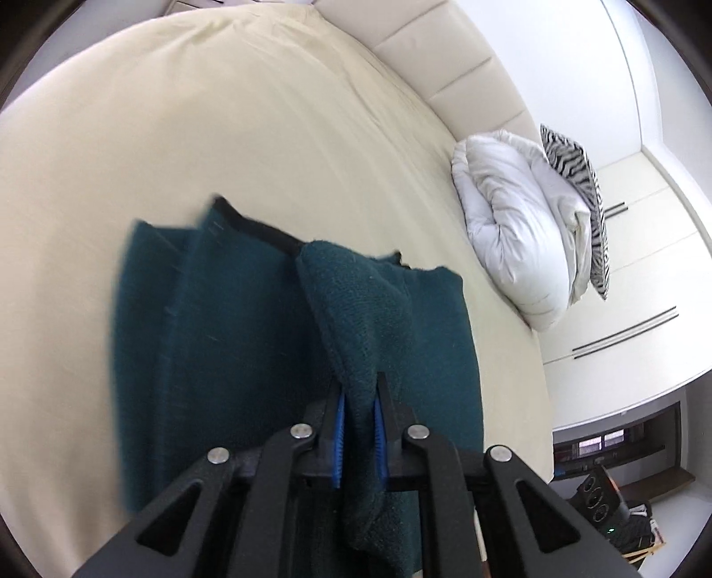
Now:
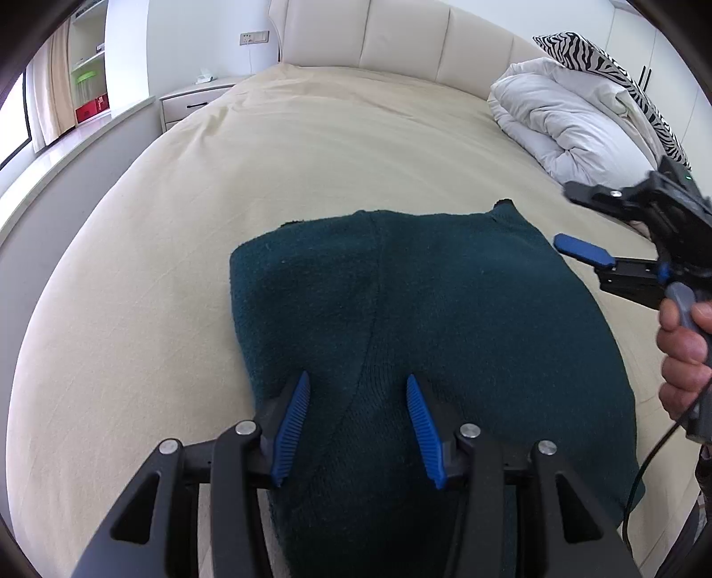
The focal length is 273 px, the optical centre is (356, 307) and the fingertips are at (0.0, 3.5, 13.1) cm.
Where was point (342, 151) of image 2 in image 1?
[295, 127]
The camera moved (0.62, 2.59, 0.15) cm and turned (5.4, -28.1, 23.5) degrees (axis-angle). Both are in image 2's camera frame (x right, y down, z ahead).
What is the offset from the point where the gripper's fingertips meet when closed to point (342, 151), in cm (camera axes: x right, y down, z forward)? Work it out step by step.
In image 1: (295, 127)
Lens distortion: too large to triangulate
Depth by eye ≈ 27.7 cm
Right of the camera ≈ -1.6 cm
Down from the camera ≈ -17.9 cm
From the fingertips = (right, down, depth) − fingertips = (-1.6, -17.9, 27.7) − (0.0, 3.5, 13.1) = (-1.6, -21.4, 14.6) cm
Between the fingers? no
